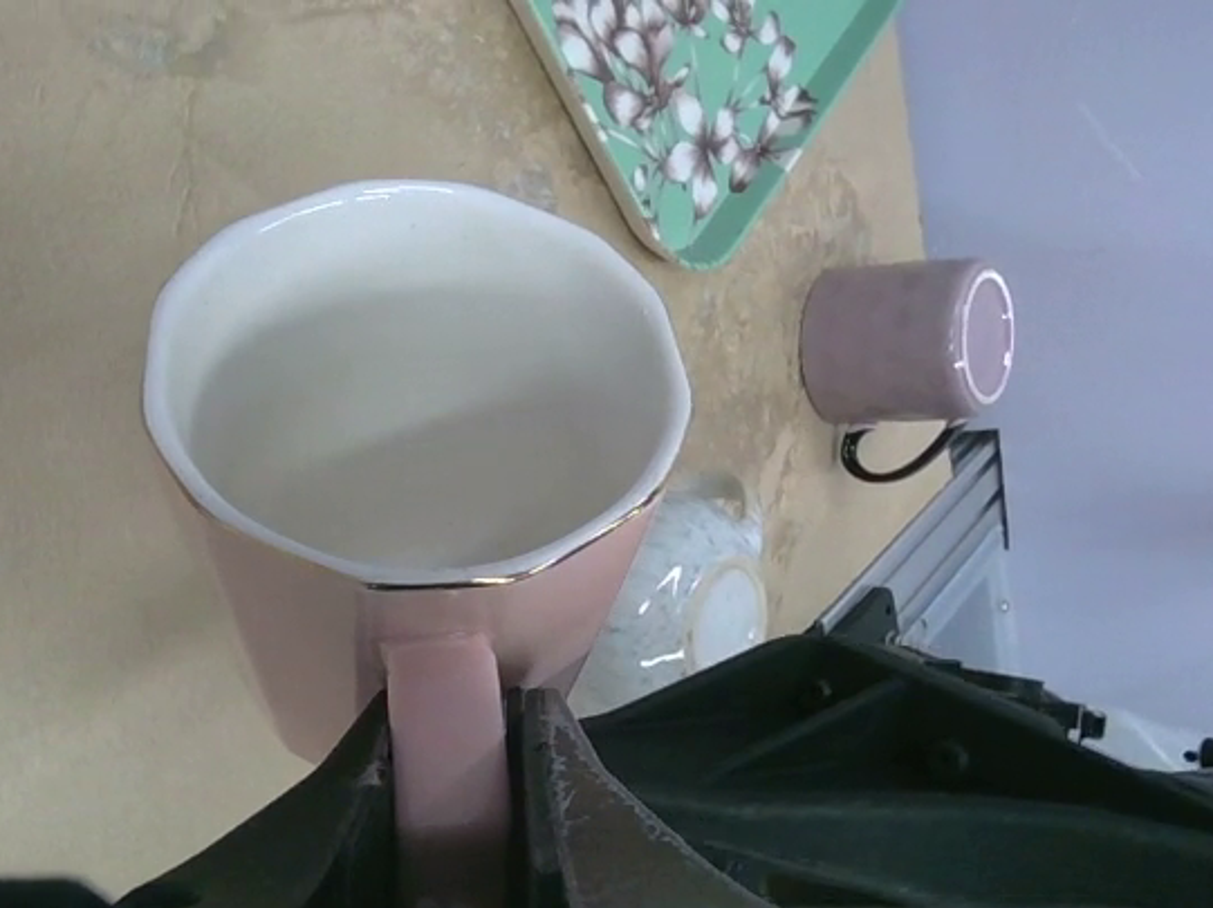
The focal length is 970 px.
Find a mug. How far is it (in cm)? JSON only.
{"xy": [909, 341], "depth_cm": 49.4}
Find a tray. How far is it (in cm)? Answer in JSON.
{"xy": [696, 79], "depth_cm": 44.4}
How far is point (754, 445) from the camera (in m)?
0.512
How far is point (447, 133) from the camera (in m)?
0.353
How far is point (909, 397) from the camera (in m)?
0.508
